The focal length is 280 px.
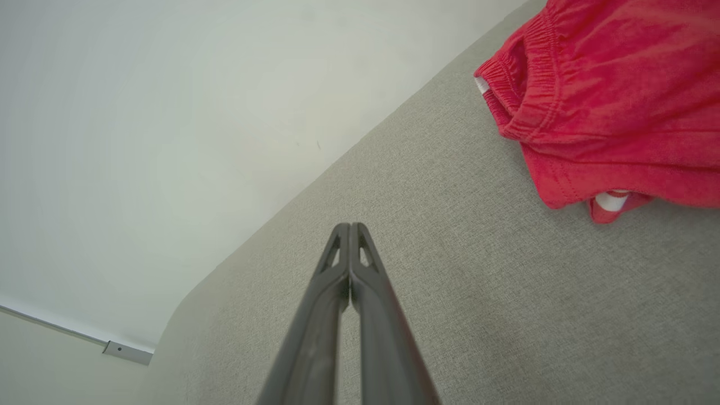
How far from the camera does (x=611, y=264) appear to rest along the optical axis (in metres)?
0.15

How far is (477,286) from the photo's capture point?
19.7 cm

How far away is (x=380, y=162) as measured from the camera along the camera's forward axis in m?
0.37

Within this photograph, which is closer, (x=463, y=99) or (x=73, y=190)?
(x=463, y=99)

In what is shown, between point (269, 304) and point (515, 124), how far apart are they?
32.5 cm

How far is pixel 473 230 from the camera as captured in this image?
8.68 inches

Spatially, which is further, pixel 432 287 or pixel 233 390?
pixel 233 390

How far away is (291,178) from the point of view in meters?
0.69

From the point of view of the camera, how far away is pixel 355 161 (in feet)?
1.40

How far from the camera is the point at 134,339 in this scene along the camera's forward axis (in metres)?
1.00

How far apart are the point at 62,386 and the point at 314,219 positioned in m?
1.12

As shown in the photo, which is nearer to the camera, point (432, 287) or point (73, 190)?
point (432, 287)

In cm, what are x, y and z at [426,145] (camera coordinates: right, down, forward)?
(7.7, -9.0, 31.7)

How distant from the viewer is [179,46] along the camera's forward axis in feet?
1.62

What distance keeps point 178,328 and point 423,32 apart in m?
0.77

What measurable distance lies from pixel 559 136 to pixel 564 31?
74 millimetres

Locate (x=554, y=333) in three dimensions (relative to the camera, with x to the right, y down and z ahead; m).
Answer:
(0.114, 0.064, 0.157)

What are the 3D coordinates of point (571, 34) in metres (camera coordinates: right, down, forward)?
(0.132, -0.118, 0.164)

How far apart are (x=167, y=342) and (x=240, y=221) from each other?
1.063 ft

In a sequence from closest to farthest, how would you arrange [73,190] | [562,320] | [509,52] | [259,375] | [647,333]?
1. [647,333]
2. [562,320]
3. [509,52]
4. [259,375]
5. [73,190]

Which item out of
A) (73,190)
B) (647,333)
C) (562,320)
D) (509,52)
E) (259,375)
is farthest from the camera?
(73,190)

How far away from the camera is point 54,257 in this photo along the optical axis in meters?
0.75
